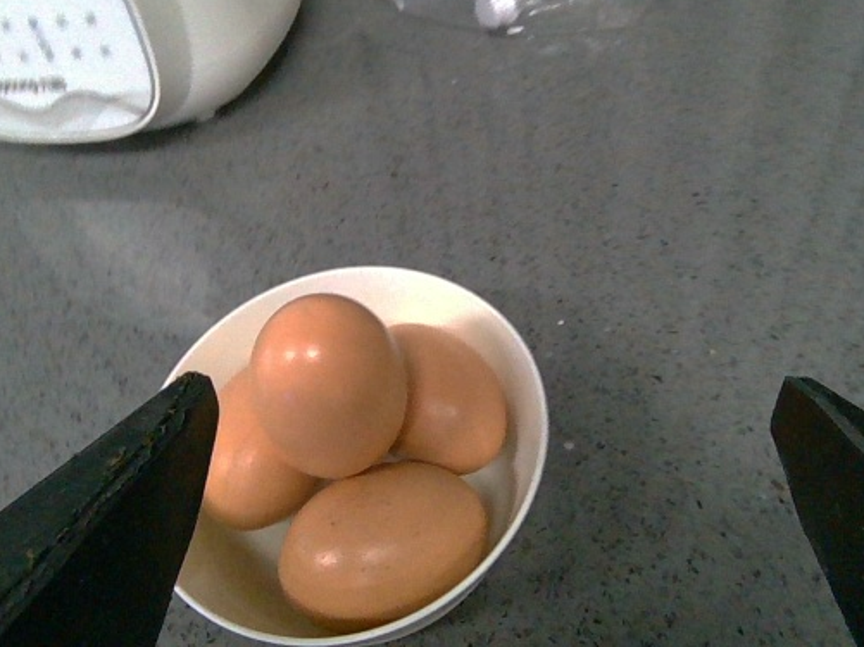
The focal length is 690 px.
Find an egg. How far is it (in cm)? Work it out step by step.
Pixel: (387, 535)
Edges: (282, 581), (483, 506)
Size in pixels = √((483 − 282)² + (581 − 506)²) = 215 px
Real size ≈ 5.6 cm
Depth = focal length × real size ÷ size in pixels = 690 × 5.6 ÷ 215 = 18.0 cm
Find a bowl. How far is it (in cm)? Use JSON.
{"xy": [230, 568], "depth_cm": 19.2}
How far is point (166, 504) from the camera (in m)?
0.086
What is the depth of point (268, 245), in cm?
32.5
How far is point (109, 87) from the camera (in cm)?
34.6
